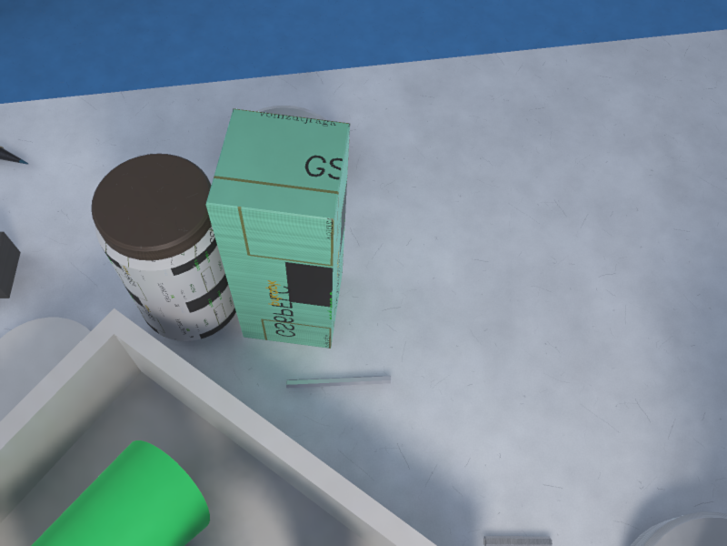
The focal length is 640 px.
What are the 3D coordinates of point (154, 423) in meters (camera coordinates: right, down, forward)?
(-0.153, 0.110, 0.468)

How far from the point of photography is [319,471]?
388 mm

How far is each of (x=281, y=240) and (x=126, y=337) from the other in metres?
0.14

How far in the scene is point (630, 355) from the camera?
20.37 inches

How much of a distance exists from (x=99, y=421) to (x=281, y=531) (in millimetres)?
155

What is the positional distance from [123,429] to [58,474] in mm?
50

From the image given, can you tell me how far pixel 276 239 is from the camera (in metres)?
0.37

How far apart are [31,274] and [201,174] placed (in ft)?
0.70

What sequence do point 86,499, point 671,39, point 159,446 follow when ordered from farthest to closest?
1. point 671,39
2. point 159,446
3. point 86,499

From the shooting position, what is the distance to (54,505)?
17.24 inches

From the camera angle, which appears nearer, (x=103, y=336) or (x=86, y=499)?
(x=86, y=499)

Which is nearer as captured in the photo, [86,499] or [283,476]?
[86,499]

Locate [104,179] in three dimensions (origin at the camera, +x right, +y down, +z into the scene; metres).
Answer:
(-0.163, -0.059, 0.404)

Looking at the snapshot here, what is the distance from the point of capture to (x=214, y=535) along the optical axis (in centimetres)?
43.4

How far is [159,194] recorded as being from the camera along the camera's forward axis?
15.77 inches

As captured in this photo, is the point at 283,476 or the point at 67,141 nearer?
the point at 283,476

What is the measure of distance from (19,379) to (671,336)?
0.51 meters

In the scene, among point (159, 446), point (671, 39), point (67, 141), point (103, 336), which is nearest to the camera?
point (103, 336)

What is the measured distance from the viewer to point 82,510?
360 mm

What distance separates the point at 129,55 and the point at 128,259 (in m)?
1.66

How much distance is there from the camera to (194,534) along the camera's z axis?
393mm

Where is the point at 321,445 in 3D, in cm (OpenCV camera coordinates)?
(-3.1, 12.6, 47.0)

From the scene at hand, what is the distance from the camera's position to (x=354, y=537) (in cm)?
43.8
